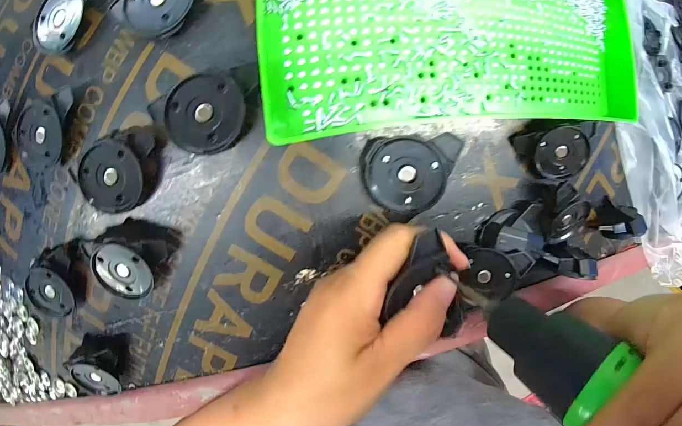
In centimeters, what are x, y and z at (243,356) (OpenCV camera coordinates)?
(-7.0, 9.3, 20.8)

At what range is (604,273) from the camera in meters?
0.235

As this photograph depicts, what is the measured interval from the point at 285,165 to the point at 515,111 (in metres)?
0.143

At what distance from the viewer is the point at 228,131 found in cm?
16.6

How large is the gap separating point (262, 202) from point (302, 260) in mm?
42

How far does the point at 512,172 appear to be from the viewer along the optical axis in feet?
0.681

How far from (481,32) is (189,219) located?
20.2 cm

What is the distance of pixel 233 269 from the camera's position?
19.6 cm

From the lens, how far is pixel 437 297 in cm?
15.3

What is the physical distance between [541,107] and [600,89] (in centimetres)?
6.7

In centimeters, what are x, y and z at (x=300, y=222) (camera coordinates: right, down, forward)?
(-2.4, 0.6, 19.8)

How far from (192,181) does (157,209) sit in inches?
1.12

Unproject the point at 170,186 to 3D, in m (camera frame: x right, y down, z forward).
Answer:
(-0.101, -0.018, 0.180)

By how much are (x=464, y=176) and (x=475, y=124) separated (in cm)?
3.4

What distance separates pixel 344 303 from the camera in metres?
0.146

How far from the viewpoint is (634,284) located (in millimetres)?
235

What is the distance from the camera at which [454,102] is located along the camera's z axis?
0.587 feet

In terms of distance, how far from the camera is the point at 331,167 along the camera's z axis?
0.192m
